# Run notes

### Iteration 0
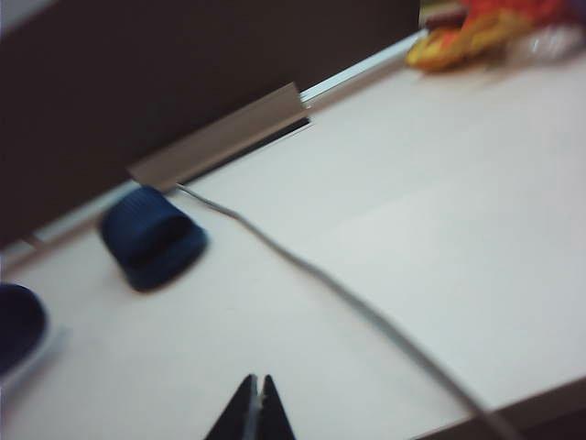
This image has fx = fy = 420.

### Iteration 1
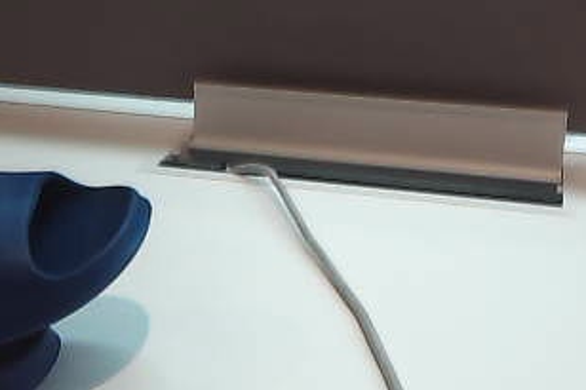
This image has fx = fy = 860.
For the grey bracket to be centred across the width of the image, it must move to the left.
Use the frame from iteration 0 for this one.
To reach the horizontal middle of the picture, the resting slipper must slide right.
